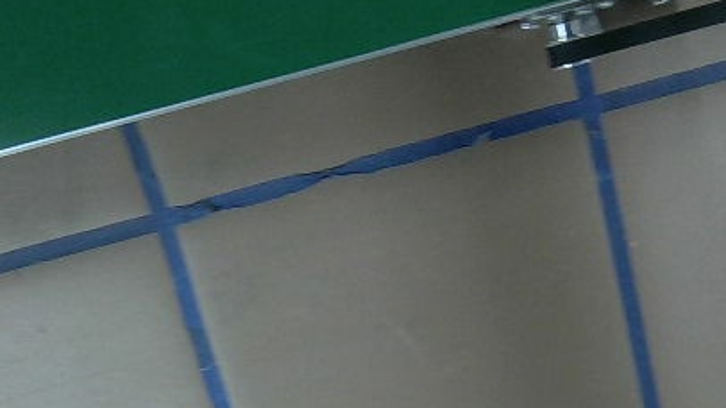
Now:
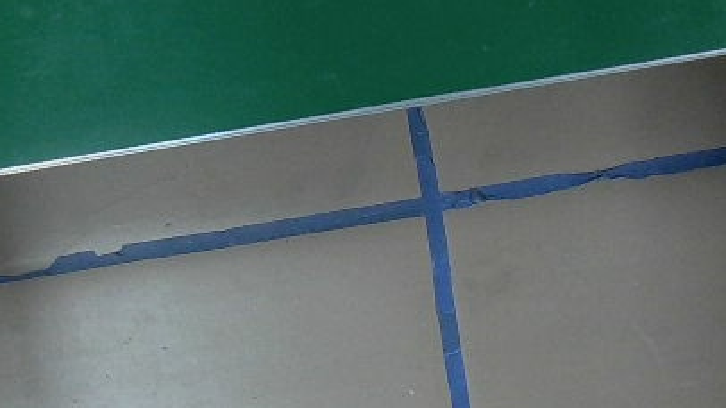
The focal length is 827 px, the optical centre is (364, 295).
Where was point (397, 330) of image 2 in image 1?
[148, 350]
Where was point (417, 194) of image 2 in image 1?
[145, 211]
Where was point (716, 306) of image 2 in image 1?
[466, 292]
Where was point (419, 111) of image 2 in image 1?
[133, 127]
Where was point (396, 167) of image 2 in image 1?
[119, 186]
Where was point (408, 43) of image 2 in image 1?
[66, 71]
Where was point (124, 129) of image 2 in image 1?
out of view
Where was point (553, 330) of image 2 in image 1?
[306, 333]
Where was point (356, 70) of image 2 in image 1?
[16, 105]
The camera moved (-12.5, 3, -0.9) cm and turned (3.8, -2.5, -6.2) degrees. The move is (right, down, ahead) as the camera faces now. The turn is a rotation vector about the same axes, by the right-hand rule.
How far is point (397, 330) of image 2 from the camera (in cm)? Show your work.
In image 1: (148, 350)
Lens distortion: small
Corrected for the turn = (148, 350) rotated by (-3.8, 2.5, 6.2) degrees = (177, 383)
Disparity in x = 177 - 397 = -220 px
Pixels from centre = 177 - 364 = -187 px
Depth = (focal length * move right - pixels from centre * move ahead) / disparity = (827 * (-12.5) - (-187) * (-0.9)) / (-220) = (-10337.5 - 168.3) / (-220) = -10505.8 / (-220) = 47.8 cm
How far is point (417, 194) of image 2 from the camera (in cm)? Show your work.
In image 1: (145, 211)
Lens distortion: small
Corrected for the turn = (145, 211) rotated by (-3.8, 2.5, 6.2) degrees = (191, 246)
Disparity in x = 191 - 417 = -226 px
Pixels from centre = 191 - 364 = -173 px
Depth = (focal length * move right - pixels from centre * move ahead) / disparity = (827 * (-12.5) - (-173) * (-0.9)) / (-226) = (-10337.5 - 155.7) / (-226) = -10493.2 / (-226) = 46.4 cm
